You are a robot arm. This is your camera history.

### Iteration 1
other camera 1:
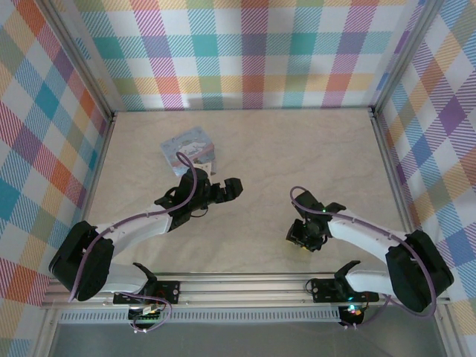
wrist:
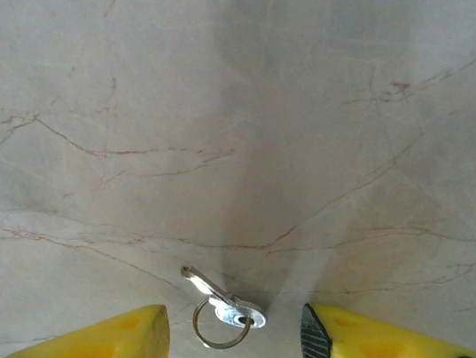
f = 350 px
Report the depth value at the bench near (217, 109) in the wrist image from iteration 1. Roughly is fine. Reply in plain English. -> The camera sees the bench near (217, 109) in the wrist image from iteration 1 at a depth of 0.07 metres.
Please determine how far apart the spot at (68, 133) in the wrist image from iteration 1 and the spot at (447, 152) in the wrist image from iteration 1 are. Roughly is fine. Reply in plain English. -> From the spot at (68, 133) in the wrist image from iteration 1 to the spot at (447, 152) in the wrist image from iteration 1 it is 0.08 metres.

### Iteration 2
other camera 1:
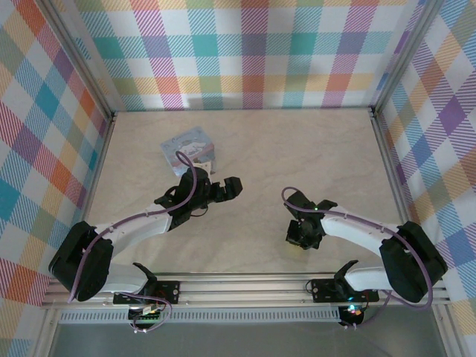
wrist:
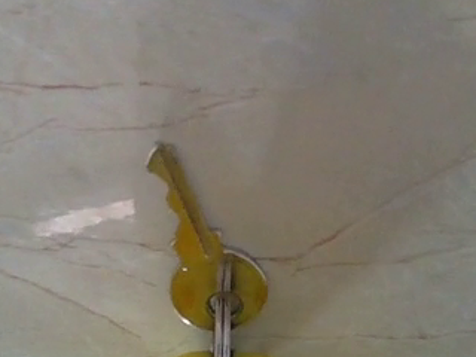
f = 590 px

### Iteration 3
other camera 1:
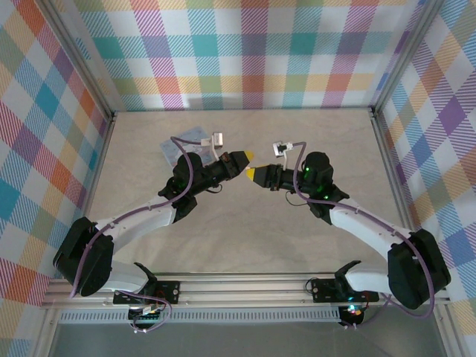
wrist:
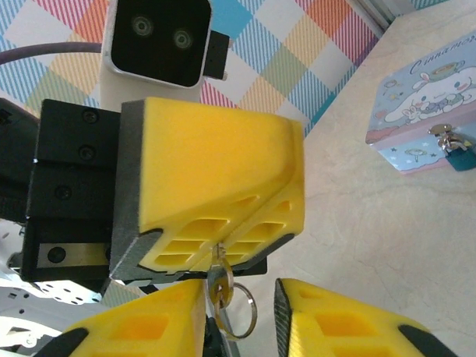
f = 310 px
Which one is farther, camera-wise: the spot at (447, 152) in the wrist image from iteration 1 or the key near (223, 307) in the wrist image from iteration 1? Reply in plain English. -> Comparing the spot at (447, 152) in the wrist image from iteration 1 with the key near (223, 307) in the wrist image from iteration 1, the object at greater depth is the key near (223, 307) in the wrist image from iteration 1.
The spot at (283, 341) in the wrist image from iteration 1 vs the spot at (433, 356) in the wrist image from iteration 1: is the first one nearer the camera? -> no
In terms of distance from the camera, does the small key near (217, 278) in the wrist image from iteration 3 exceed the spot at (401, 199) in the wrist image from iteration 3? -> no
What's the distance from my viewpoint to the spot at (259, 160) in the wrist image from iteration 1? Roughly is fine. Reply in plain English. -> The spot at (259, 160) in the wrist image from iteration 1 has a depth from the camera of 0.07 metres.
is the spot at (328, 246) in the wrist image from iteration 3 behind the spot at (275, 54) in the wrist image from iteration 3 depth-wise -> no
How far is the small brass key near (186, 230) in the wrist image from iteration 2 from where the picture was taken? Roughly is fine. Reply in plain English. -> The small brass key near (186, 230) in the wrist image from iteration 2 sits 0.08 metres from the camera.
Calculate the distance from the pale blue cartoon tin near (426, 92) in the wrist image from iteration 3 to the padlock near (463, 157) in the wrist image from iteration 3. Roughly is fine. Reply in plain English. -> The padlock near (463, 157) in the wrist image from iteration 3 lies at a distance from the pale blue cartoon tin near (426, 92) in the wrist image from iteration 3 of about 0.08 metres.
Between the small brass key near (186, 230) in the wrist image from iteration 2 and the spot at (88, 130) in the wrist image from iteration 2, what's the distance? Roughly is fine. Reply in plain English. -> The segment joining the small brass key near (186, 230) in the wrist image from iteration 2 and the spot at (88, 130) in the wrist image from iteration 2 has a length of 0.02 metres.
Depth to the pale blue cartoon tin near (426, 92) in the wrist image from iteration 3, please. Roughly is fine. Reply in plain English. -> The distance between the lens and the pale blue cartoon tin near (426, 92) in the wrist image from iteration 3 is 0.36 metres.
